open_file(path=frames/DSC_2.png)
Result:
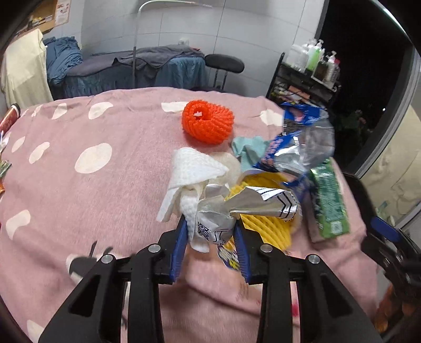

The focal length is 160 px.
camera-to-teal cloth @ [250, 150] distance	20.6 cm
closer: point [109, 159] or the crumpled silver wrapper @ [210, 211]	the crumpled silver wrapper @ [210, 211]
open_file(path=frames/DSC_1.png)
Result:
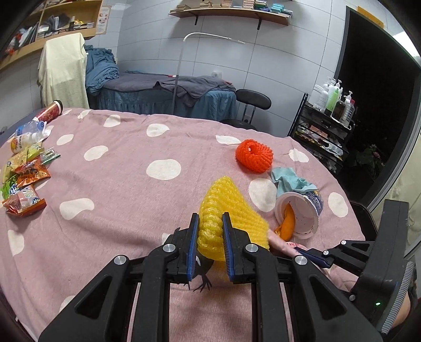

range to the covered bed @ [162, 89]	88.6 cm
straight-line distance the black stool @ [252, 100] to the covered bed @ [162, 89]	74.0 cm
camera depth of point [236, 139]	41.7 cm
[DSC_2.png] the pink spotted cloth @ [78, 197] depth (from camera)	15.1 cm
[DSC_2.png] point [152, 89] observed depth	35.2 cm
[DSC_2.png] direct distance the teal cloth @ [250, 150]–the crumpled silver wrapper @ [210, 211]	12.8 cm
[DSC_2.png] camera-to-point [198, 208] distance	10.6 cm
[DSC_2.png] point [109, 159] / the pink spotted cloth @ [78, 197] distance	7.2 cm
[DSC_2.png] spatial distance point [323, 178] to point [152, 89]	41.3 cm
